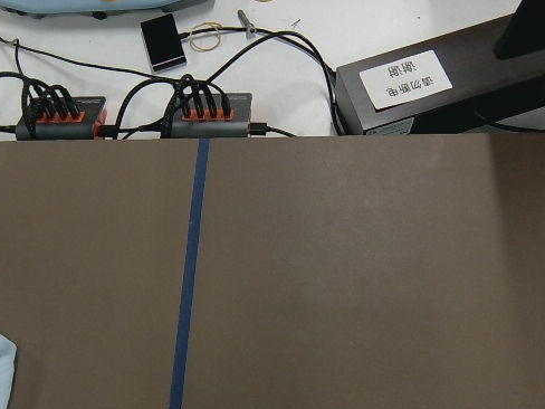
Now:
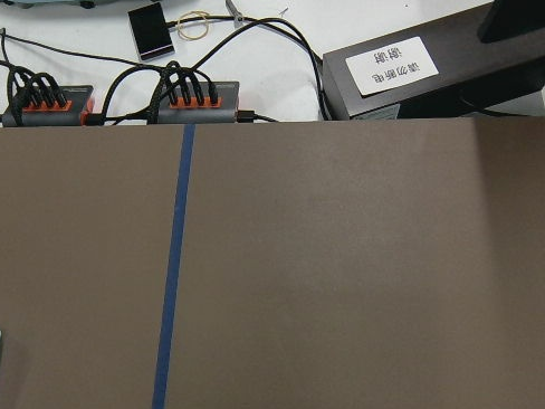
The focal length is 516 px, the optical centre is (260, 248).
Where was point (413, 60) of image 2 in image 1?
[427, 74]
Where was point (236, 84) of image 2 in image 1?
[248, 96]
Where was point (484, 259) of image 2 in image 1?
[500, 277]
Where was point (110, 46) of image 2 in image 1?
[122, 57]
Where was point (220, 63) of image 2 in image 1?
[233, 75]
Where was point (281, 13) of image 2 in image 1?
[294, 25]
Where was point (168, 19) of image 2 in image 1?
[180, 30]
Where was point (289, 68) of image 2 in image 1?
[301, 80]
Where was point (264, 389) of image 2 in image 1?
[279, 406]
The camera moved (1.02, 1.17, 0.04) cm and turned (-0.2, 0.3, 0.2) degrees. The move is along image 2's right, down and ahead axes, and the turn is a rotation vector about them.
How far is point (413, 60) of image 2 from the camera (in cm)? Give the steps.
Match in image 1: (427, 74)
Lens distortion: small
Corrected for the turn = (427, 74) rotated by (0.2, -0.3, -0.2) degrees = (424, 72)
Shift in y = 72 - 60 = 12 px
Pixels from centre = 72 - 248 = -176 px
Depth = (focal length × move down - pixels from centre × move ahead) / shift = (516 × 1.17 - (-176) × 0.04) / 12 = (603.72 - (-7.04)) / 12 = 610.76 / 12 = 50.9 cm
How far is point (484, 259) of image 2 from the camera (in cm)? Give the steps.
Match in image 1: (500, 277)
Lens distortion: small
Corrected for the turn = (500, 277) rotated by (0.2, -0.3, -0.2) degrees = (497, 274)
Shift in y = 274 - 259 = 15 px
Pixels from centre = 274 - 248 = 26 px
Depth = (focal length × move down - pixels from centre × move ahead) / shift = (516 × 1.17 - 26 × 0.04) / 15 = (603.72 - 1.04) / 15 = 602.68 / 15 = 40.2 cm
